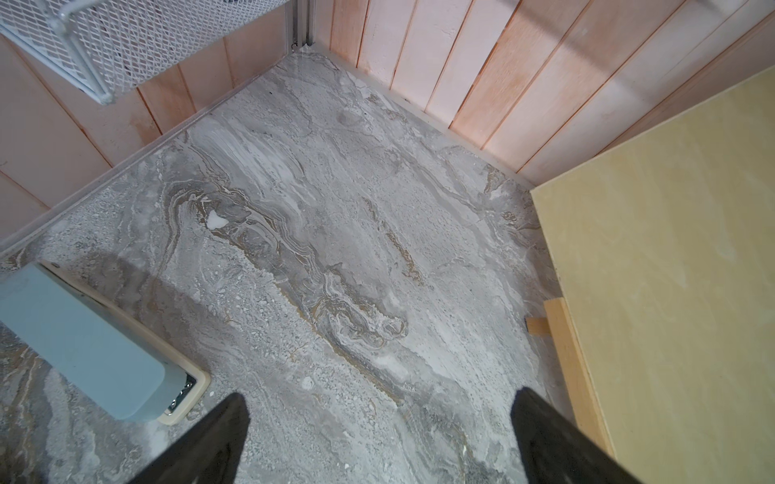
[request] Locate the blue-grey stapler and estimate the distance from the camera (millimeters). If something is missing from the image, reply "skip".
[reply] (84, 335), 172 mm
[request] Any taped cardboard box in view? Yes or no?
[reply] No
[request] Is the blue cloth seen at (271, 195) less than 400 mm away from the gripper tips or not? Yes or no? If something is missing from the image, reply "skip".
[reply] skip
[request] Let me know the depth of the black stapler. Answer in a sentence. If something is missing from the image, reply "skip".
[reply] skip
